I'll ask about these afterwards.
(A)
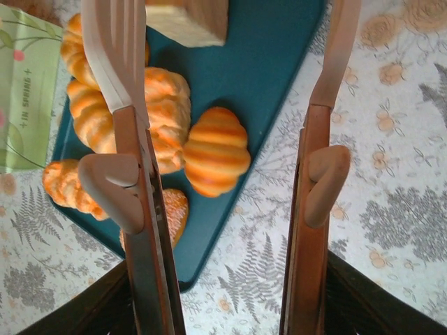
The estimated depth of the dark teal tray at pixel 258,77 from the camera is 27.7 cm.
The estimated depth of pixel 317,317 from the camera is 7.4 cm.
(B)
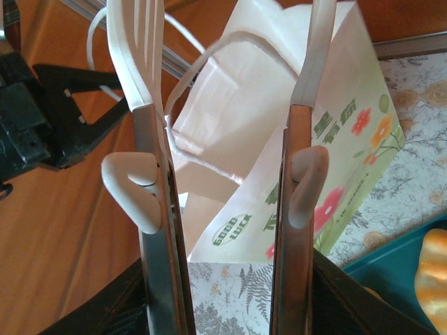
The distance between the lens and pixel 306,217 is 7.6 cm.
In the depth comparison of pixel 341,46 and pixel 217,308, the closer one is pixel 341,46.
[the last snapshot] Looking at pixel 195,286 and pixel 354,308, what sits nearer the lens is pixel 354,308.
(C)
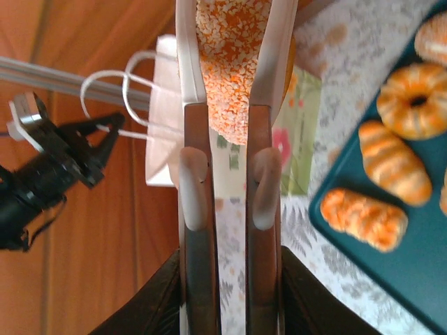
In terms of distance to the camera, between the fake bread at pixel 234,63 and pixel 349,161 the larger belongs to pixel 349,161.
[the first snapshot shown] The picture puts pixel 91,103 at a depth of 32.2 cm.
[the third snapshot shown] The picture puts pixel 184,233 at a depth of 8.3 cm.
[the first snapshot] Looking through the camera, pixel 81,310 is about 6.0 cm away.
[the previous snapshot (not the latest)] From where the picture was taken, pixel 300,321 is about 7.2 cm away.
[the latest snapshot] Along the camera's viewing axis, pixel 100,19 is 52.8 cm out.
